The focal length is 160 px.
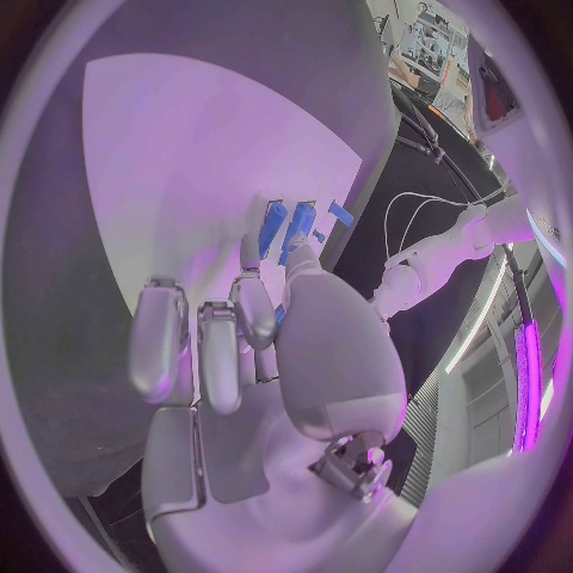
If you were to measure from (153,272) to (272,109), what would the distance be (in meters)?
0.12

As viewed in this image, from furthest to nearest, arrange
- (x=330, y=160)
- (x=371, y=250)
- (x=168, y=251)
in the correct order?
(x=371, y=250) → (x=330, y=160) → (x=168, y=251)

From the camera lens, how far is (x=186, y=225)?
0.09 meters

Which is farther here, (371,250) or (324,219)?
(371,250)

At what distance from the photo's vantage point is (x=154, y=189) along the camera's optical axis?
0.203 ft

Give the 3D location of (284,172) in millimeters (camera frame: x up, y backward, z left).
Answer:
(83, -133, -4)

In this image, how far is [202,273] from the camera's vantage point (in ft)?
0.41

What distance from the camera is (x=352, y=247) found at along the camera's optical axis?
73.5cm

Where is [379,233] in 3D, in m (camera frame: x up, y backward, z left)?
(0.192, -0.637, -0.447)

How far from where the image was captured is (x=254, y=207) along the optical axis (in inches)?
5.07

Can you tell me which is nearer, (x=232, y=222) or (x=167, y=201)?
(x=167, y=201)

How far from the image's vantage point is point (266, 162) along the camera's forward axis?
111mm

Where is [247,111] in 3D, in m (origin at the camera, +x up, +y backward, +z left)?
(0.086, -0.075, 0.020)

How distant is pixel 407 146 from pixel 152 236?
2.787 ft

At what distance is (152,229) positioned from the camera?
7.2 cm

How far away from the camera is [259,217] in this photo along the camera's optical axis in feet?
0.46

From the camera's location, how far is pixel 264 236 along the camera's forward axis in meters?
0.14

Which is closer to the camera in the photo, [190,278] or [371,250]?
[190,278]

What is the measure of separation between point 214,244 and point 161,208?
5.0cm

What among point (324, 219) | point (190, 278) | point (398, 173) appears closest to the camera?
point (190, 278)

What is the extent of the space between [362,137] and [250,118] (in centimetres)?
24.8

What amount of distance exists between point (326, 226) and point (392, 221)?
0.51 metres
